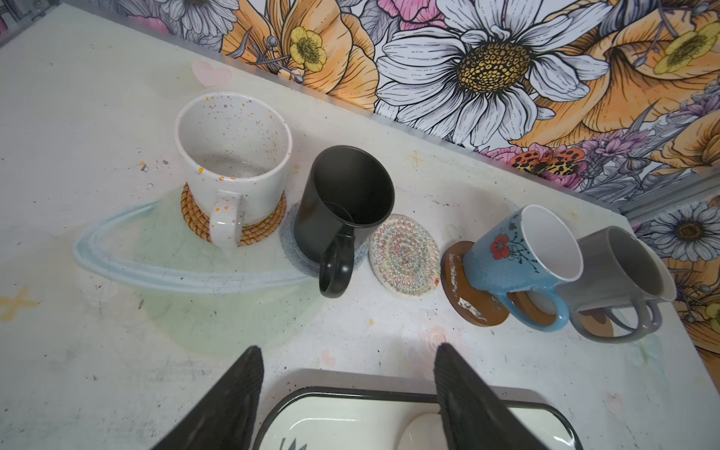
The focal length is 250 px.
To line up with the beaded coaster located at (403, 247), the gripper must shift right.
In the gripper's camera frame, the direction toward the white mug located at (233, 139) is up.
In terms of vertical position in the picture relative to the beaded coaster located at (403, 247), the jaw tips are further down.
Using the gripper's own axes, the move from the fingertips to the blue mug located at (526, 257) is 180 mm right, 60 mm down and 147 mm forward.
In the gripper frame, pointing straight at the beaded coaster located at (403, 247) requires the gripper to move down.
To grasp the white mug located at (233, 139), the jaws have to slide left.
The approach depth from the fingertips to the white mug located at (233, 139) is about 211 mm.
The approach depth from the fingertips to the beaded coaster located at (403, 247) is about 220 mm.
